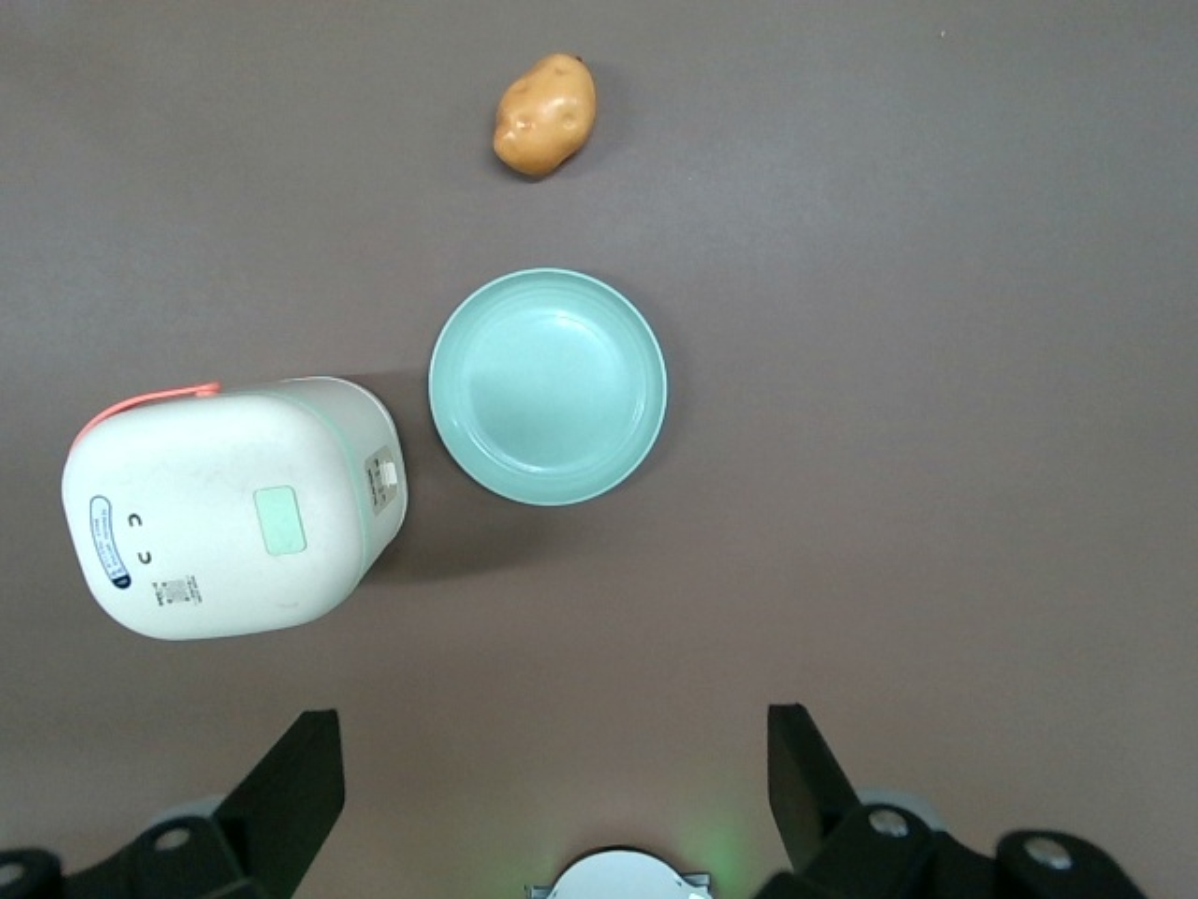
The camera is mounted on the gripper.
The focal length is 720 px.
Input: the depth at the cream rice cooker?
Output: about 45.8 cm
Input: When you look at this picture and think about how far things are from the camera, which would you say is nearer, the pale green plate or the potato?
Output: the potato
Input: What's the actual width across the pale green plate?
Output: about 20.0 cm
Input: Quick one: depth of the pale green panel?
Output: about 46.0 cm
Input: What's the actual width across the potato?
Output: about 9.3 cm
